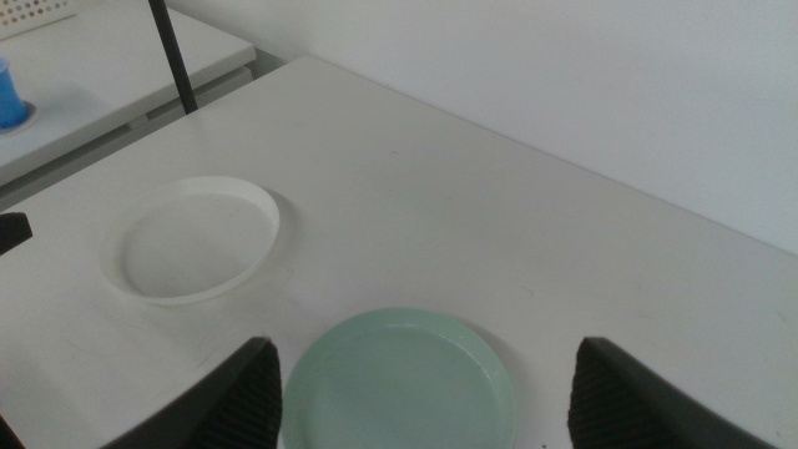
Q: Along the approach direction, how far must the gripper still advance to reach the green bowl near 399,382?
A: 304 mm.
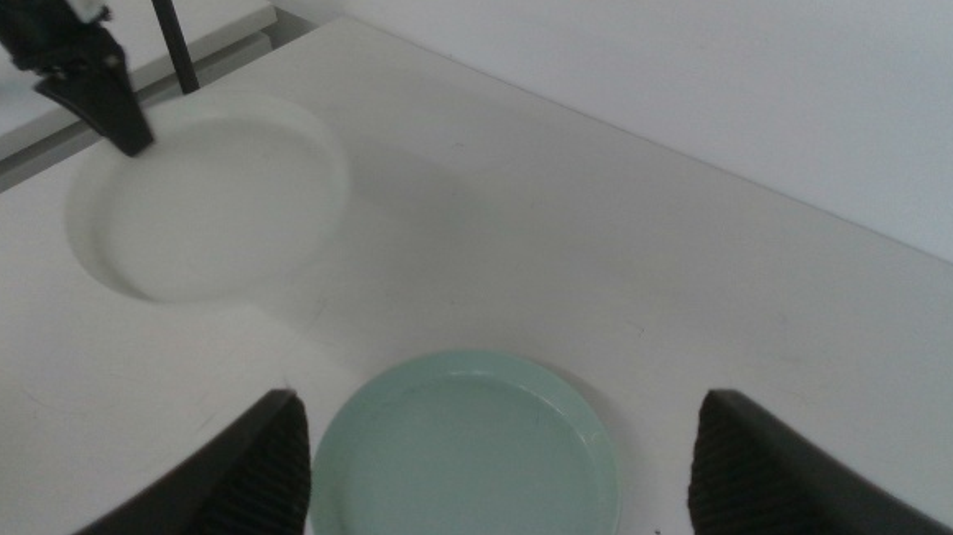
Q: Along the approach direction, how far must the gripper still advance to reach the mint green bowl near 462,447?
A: 307 mm.
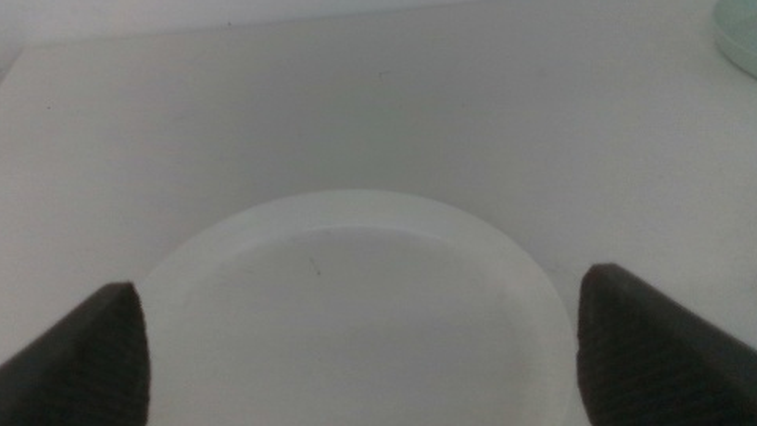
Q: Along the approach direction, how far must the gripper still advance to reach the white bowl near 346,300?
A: 176 mm.
